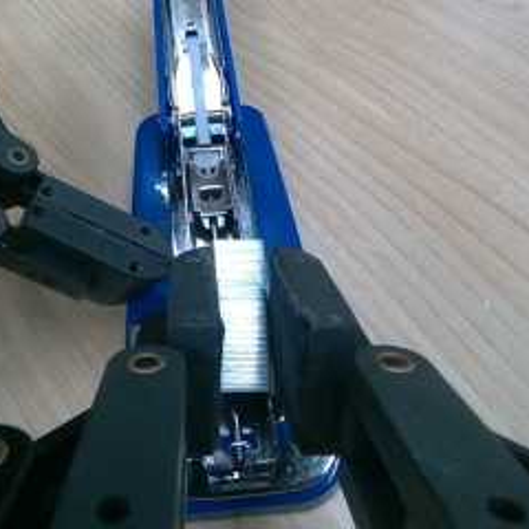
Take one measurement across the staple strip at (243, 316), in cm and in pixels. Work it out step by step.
Physical size ≈ 3.0 cm
Edges: (239, 241), (248, 393)
Size in pixels = √((248 - 239)² + (393 - 241)²) = 152 px
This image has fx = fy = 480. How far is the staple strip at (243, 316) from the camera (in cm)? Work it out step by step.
Depth = focal length · physical size / size in pixels = 480 · 3.0 / 152 = 9.5 cm
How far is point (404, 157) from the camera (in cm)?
17.7
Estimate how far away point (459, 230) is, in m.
0.16
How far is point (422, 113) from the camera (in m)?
0.19
